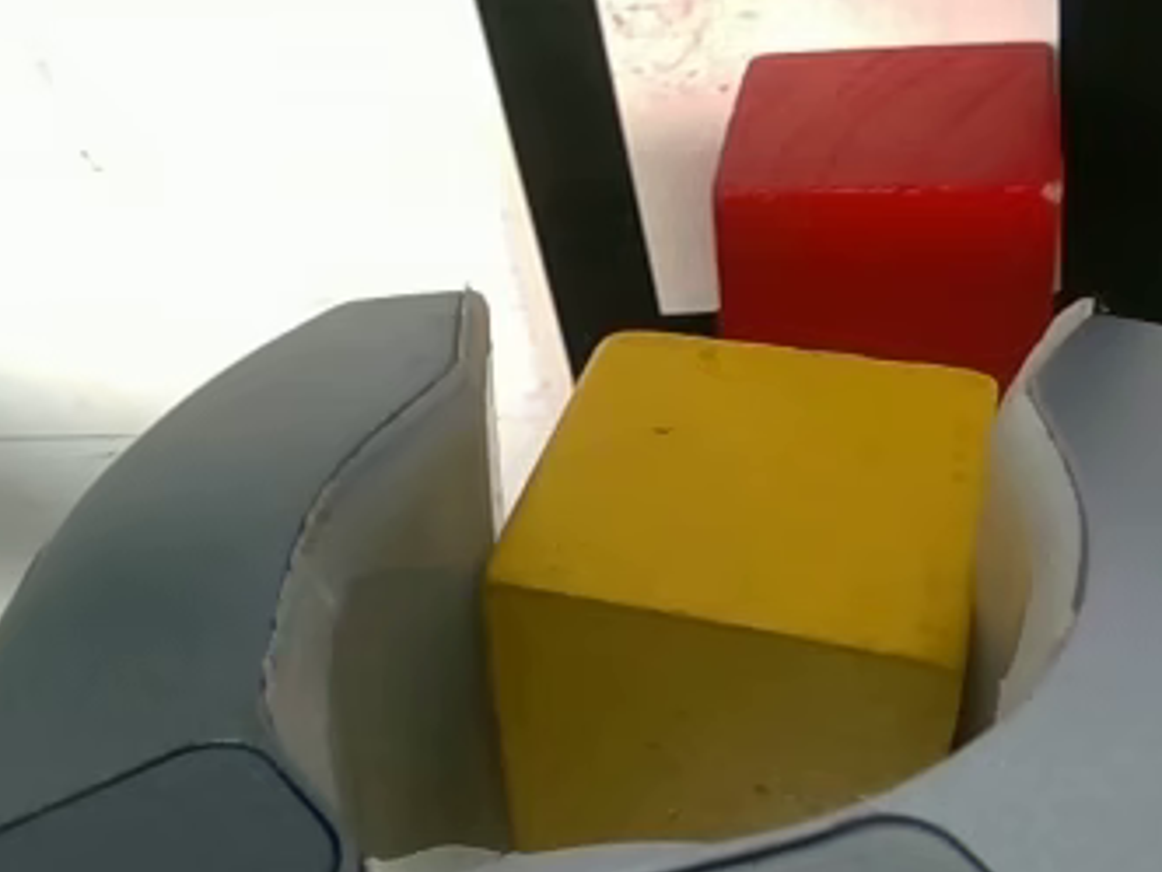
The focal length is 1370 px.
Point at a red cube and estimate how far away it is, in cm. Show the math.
Pixel: (887, 194)
Edges: (715, 215), (1058, 215)
Span in pixels = 1058 − 715 = 343 px
Real span ≈ 3.9 cm
Distance from the camera = focal length × real span / span in pixels = 1370 × 3.9 / 343 = 15.6 cm
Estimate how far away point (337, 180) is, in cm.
22.7
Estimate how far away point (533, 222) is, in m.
0.22
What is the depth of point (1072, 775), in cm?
6.4
